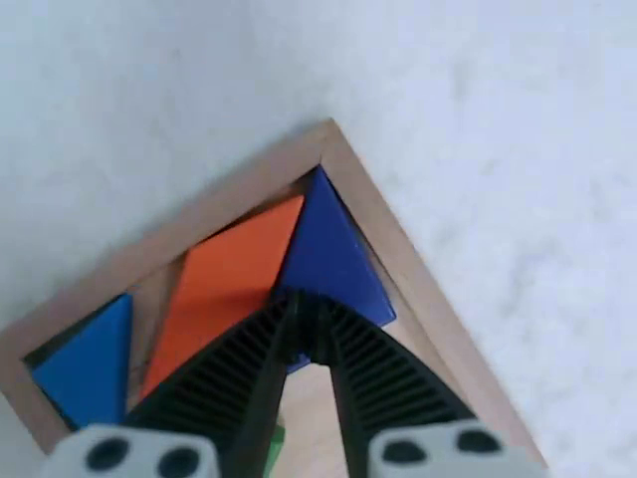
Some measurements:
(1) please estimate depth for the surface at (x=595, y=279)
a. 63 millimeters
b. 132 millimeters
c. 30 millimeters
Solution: b.
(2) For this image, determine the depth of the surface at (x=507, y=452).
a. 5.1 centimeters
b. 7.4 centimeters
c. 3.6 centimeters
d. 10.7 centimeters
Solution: b.
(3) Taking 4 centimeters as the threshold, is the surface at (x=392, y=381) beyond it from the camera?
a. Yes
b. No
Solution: a.
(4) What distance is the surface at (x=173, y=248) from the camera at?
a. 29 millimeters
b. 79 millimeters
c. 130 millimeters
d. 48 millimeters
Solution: c.
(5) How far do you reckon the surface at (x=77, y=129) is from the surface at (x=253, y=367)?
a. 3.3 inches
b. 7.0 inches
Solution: a.
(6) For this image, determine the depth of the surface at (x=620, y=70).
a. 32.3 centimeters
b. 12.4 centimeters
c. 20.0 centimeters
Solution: b.
